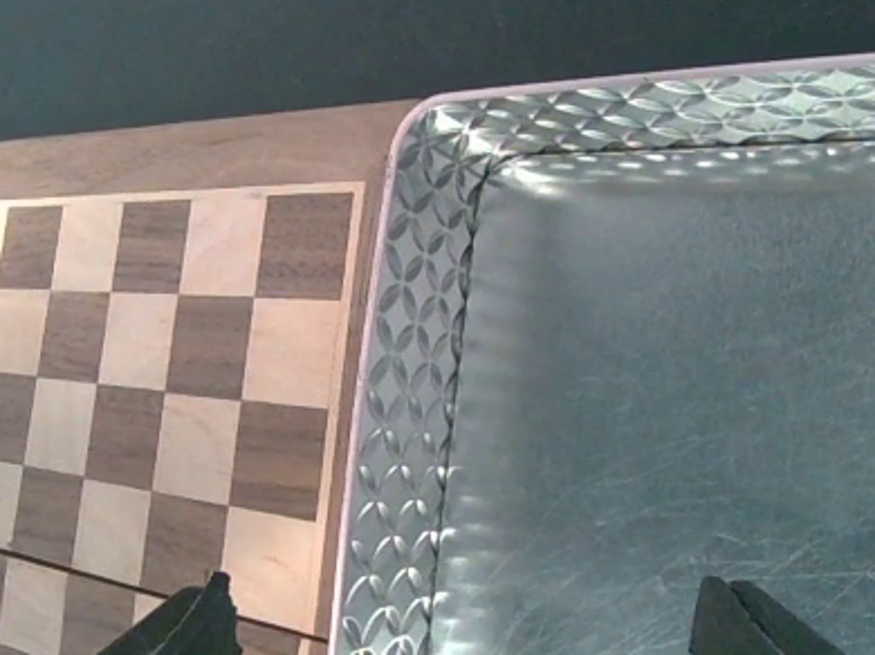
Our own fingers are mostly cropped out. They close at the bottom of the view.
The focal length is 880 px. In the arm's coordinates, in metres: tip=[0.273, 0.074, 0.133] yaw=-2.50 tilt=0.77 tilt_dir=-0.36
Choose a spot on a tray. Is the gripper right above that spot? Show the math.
Tray: at (811, 330)
Going straight down, the gripper lands at: (708, 555)
Gap right in the image: about 0.025 m
Gap up in the image: about 0.050 m
Image right, in the arm's axes = (cos(yaw), sin(yaw)) = (cos(-2.50), sin(-2.50)) = (-0.801, -0.598)
Image up, in the arm's axes = (-sin(yaw), cos(yaw)) = (0.598, -0.801)
Move = gap right * image right + gap up * image up = 0.025 * (-0.801, -0.598) + 0.050 * (0.598, -0.801) = (0.010, -0.055) m
Target = tip + move = (0.273, 0.074) + (0.010, -0.055) = (0.283, 0.019) m
Distance to move = sqrt(0.010^2 + (-0.055)^2) = 0.056 m
Lined up (within 0.02 m)? 0.056 >= 0.02, so no
